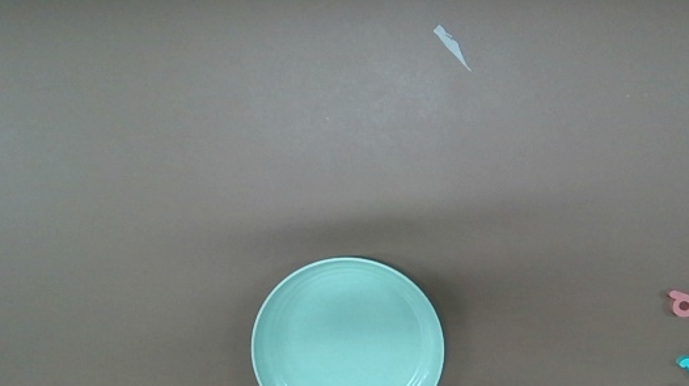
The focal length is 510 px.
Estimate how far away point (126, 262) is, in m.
0.539
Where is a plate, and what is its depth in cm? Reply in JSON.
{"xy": [346, 336], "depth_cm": 54.1}
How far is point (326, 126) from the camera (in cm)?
51.8
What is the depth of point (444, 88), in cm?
51.2
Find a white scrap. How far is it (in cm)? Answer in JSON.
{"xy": [439, 30], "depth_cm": 50.4}
